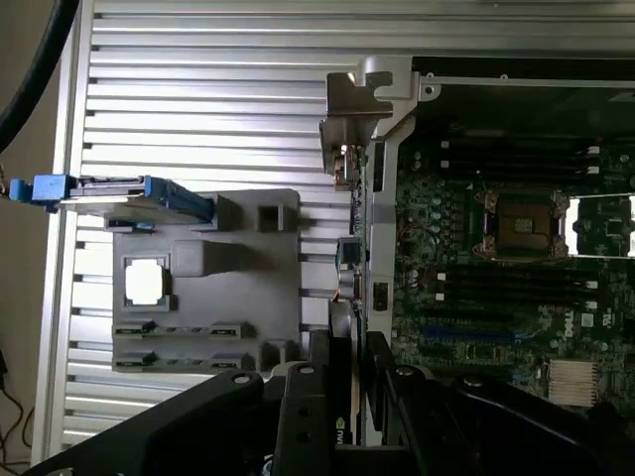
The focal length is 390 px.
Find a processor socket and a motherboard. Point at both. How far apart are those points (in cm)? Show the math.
Processor socket: at (523, 222), depth: about 40.3 cm
Motherboard: at (514, 253), depth: about 40.3 cm
Difference across the image: about 3.3 cm
Depth difference = 40.3 - 40.3 = 0.0 cm
Straight-line distance = sqrt(difference across the image^2 + depth difference^2) = sqrt(3.3^2 + 0.0^2) = 3.3 cm
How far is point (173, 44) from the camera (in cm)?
46.6
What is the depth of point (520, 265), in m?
0.402
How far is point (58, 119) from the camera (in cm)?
46.6
